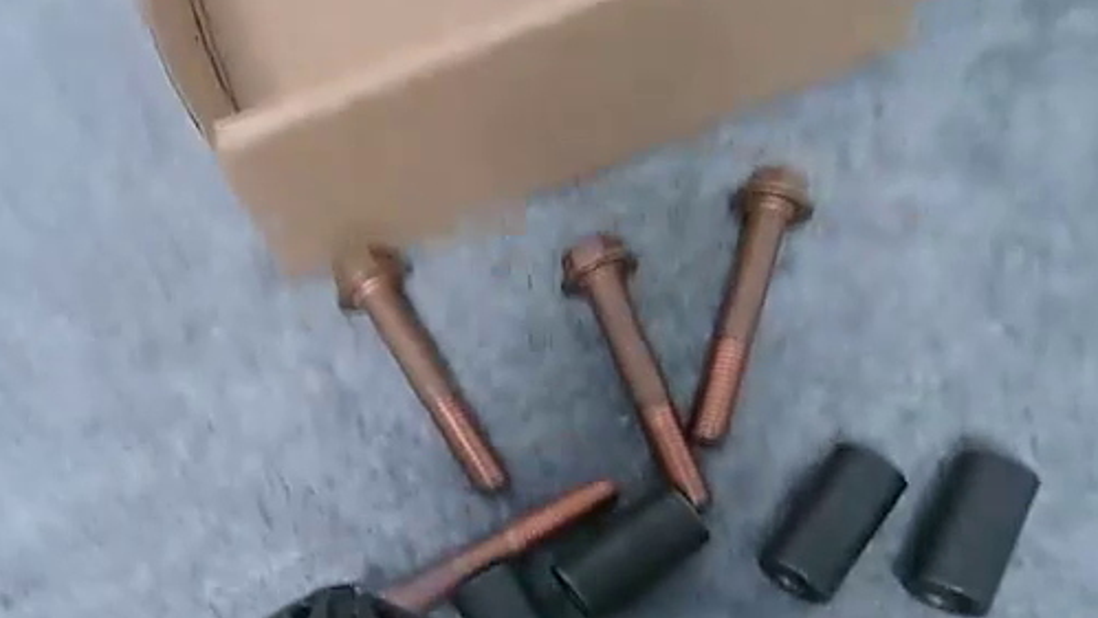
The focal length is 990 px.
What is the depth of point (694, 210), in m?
0.272
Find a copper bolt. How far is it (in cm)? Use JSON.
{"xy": [775, 199], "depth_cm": 25.4}
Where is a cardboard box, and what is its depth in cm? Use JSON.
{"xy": [388, 78], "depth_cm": 22.0}
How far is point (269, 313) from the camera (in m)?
0.283
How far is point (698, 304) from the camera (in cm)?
26.2
